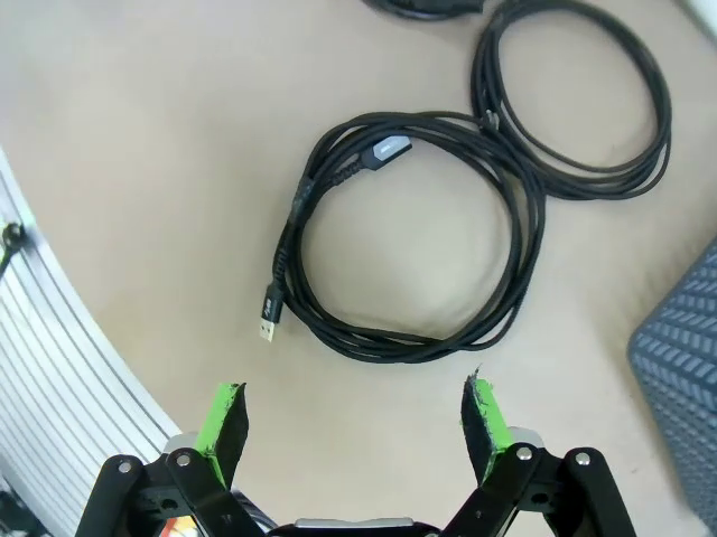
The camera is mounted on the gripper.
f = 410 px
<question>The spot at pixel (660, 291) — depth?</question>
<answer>257 millimetres</answer>
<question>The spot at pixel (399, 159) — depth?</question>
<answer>257 millimetres</answer>
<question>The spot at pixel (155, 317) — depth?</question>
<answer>275 millimetres</answer>
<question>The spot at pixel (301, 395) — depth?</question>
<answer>276 millimetres</answer>
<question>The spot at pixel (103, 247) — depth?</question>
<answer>271 millimetres</answer>
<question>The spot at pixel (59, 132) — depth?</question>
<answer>263 millimetres</answer>
